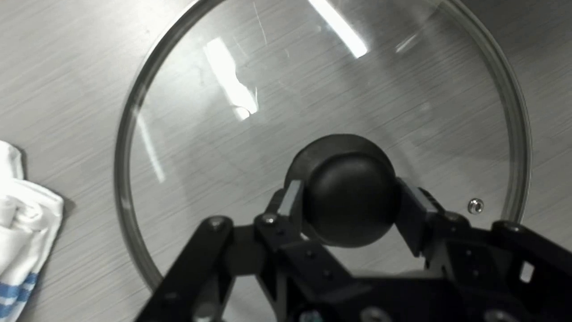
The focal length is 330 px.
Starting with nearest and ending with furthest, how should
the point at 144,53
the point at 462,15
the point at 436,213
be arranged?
the point at 436,213 → the point at 462,15 → the point at 144,53

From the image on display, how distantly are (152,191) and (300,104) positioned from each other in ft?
0.465

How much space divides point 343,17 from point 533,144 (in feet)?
0.631

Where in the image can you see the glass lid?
(321, 107)

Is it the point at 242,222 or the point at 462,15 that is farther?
the point at 242,222

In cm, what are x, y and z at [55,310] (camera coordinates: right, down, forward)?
(-19.3, 12.4, 27.5)

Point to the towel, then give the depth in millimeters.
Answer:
[27,226], 250 millimeters

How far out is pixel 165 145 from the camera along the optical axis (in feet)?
0.880

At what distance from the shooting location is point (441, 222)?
0.403ft

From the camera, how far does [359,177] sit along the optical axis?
0.493 ft

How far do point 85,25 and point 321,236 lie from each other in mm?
250

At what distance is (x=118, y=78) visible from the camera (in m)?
0.263

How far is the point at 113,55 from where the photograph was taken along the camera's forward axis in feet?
0.859

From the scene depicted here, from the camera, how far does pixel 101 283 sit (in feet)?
0.902

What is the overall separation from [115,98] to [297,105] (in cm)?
14.7

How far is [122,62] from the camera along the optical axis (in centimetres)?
26.2

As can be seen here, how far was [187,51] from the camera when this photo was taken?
26.3 centimetres

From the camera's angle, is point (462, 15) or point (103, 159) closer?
point (462, 15)

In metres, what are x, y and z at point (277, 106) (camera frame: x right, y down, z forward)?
(-0.007, -0.045, 0.268)
